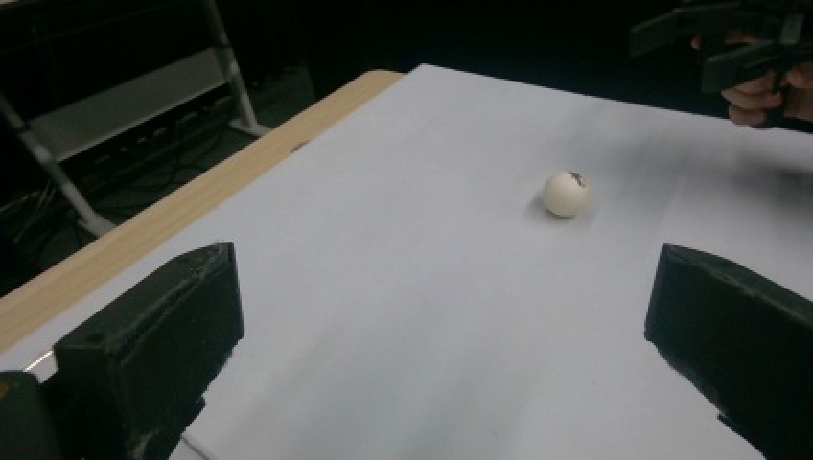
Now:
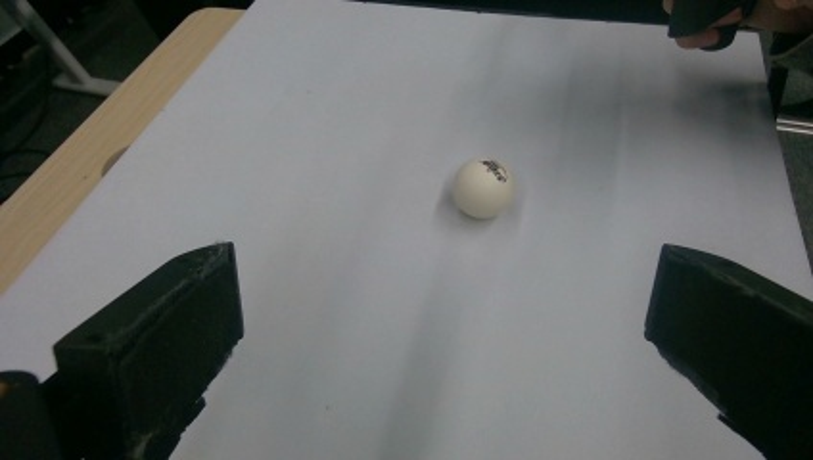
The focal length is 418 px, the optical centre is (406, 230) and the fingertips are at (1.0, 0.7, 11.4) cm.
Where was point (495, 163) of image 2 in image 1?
[578, 175]
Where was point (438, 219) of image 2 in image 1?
[526, 214]
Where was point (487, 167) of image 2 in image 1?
[572, 176]
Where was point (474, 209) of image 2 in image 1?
[556, 208]
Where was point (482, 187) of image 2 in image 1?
[565, 189]
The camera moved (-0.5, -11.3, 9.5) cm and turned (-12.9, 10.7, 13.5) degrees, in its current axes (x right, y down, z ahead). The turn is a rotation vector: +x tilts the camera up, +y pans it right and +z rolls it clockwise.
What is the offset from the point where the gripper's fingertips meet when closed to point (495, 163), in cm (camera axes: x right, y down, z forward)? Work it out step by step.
Same point in image 1: (578, 175)
Lens distortion: small
With the camera's turn undone = (578, 175) rotated by (12.9, -10.7, -13.5) degrees = (472, 50)
Parallax in y = 50 − 163 = -113 px
Pixels from centre = 50 − 230 = -180 px
Depth = (focal length × move down − pixels from centre × move ahead) ÷ parallax = (418 × (-11.3) − (-180) × 9.5) ÷ (-113) = (-4723.4 − (-1710)) ÷ (-113) = -3013.4 ÷ (-113) = 26.7 cm
Right of the camera = (x − centre x) × depth ÷ focal length = (495 − 406) × 26.7 ÷ 418 = 5.7 cm
Down from the camera = (y − centre y) × depth ÷ focal length = (163 − 230) × 26.7 ÷ 418 = -4.3 cm
From the fingertips = (right, down, depth) − fingertips = (5.7, -4.3, 26.7) − (1.0, 0.7, 11.4) = (4.7, -5.0, 15.3) cm
Would the fingertips close on that exact spot? no
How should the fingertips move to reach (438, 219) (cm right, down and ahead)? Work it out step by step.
Same point in image 1: (526, 214)
Lens distortion: small
With the camera's turn undone = (526, 214) rotated by (12.9, -10.7, -13.5) degrees = (430, 101)
Parallax in y = 101 − 219 = -118 px
Pixels from centre = 101 − 230 = -129 px
Depth = (focal length × move down − pixels from centre × move ahead) ÷ parallax = (418 × (-11.3) − (-129) × 9.5) ÷ (-118) = (-4723.4 − (-1225.5)) ÷ (-118) = -3497.9 ÷ (-118) = 29.6 cm
Right of the camera = (x − centre x) × depth ÷ focal length = (438 − 406) × 29.6 ÷ 418 = 2.3 cm
Down from the camera = (y − centre y) × depth ÷ focal length = (219 − 230) × 29.6 ÷ 418 = -0.8 cm
From the fingertips = (right, down, depth) − fingertips = (2.3, -0.8, 29.6) − (1.0, 0.7, 11.4) = (1.3, -1.5, 18.2) cm
Would the fingertips close on that exact spot? no
